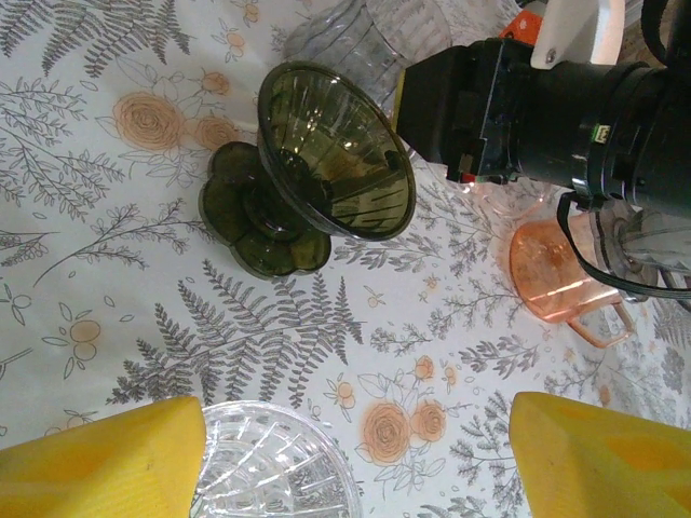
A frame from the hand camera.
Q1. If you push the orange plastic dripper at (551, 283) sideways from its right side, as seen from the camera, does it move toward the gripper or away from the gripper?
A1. toward the gripper

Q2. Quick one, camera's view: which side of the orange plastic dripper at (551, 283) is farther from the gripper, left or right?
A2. right

